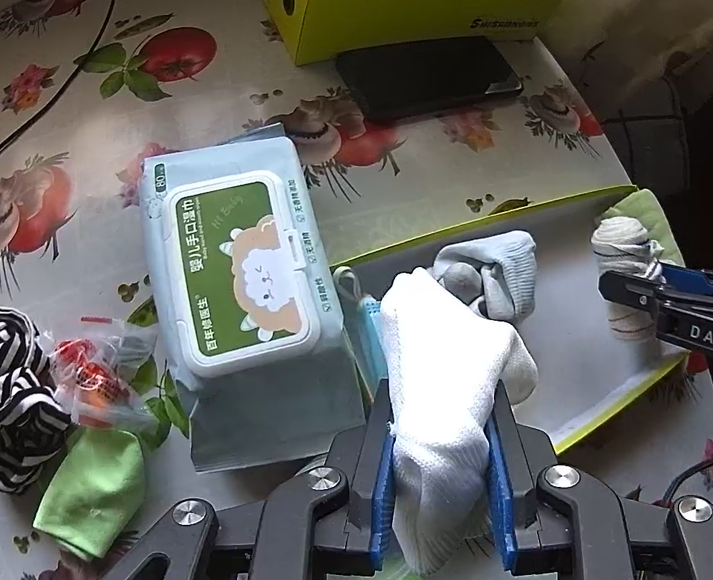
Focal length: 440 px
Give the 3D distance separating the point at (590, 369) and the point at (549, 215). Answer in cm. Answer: Looks like 12.2 centimeters.
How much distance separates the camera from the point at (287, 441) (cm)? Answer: Looks like 21.7 centimeters.
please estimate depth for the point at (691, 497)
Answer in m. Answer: Approximately 0.055 meters.
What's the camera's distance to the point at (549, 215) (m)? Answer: Estimated at 0.306 meters.
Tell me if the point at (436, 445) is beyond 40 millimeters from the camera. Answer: Yes.
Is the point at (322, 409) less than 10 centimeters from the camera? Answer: No.
